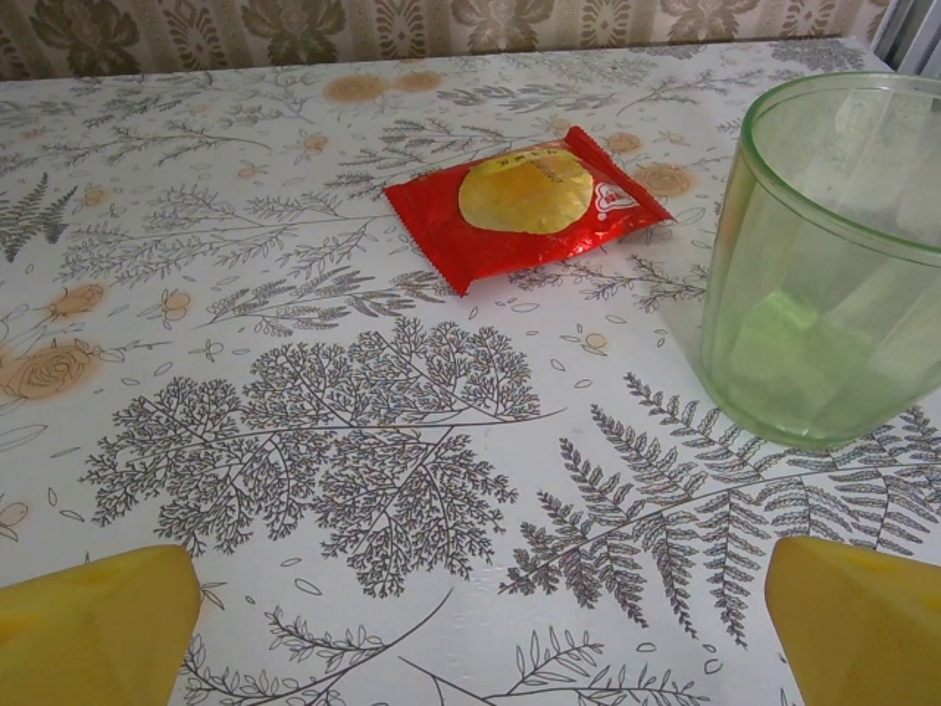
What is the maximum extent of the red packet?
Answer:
10.2 cm
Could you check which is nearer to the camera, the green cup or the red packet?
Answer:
the green cup
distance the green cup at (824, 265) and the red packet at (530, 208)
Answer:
13.3 cm
